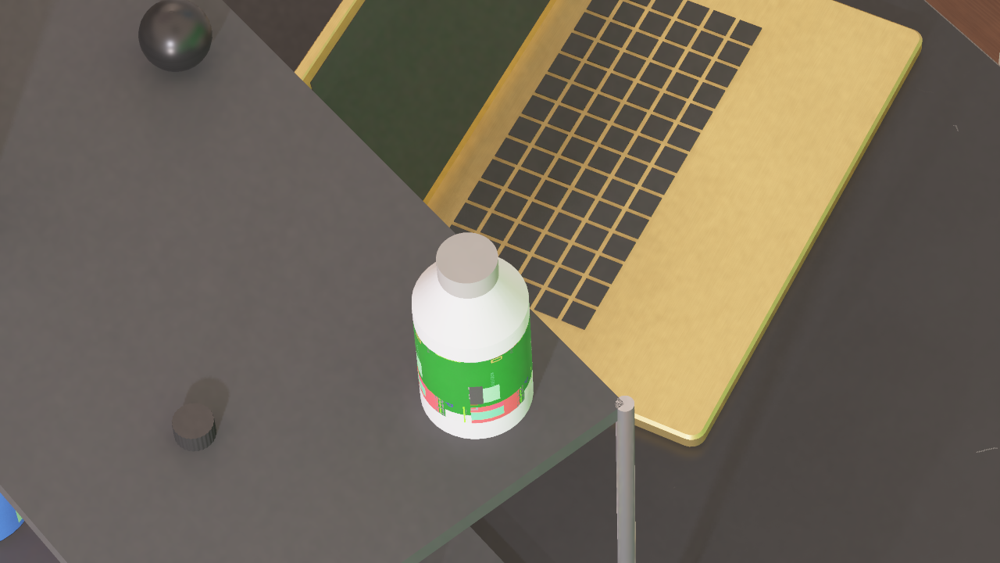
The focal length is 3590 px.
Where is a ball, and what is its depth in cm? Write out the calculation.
Position in the image: (175, 35)
Edge pixels: (138, 35), (212, 35)
Size in pixels = 212 - 138 = 74 px
Physical size ≈ 3.9 cm
Depth = focal length × physical size / size in pixels = 3590 × 3.9 / 74 = 189.2 cm
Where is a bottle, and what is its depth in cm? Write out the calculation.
Position in the image: (473, 339)
Edge pixels: (415, 339), (530, 332)
Size in pixels = √((530 - 415)² + (339 - 332)²) = 115 px
Physical size ≈ 5.6 cm
Depth = focal length × physical size / size in pixels = 3590 × 5.6 / 115 = 174.8 cm
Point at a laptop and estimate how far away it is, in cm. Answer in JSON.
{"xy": [626, 159], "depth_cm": 229.2}
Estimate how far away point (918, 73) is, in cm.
234.0
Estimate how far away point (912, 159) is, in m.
2.301
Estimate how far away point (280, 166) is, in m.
1.912
